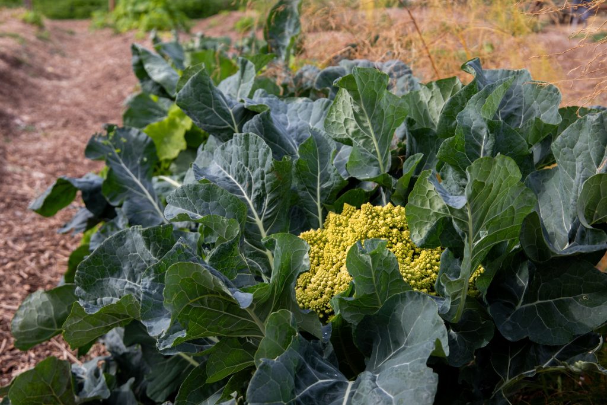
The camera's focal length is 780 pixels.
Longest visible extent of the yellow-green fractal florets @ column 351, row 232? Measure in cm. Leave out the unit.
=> 21.6
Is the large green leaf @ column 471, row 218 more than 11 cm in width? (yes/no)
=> yes
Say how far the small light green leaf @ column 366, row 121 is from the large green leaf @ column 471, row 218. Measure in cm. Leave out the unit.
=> 23.3
